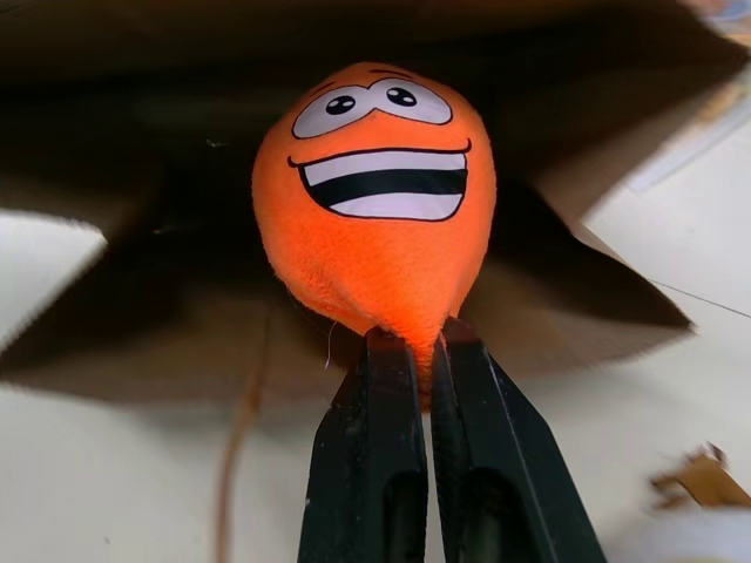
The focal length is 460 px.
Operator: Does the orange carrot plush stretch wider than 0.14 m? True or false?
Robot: false
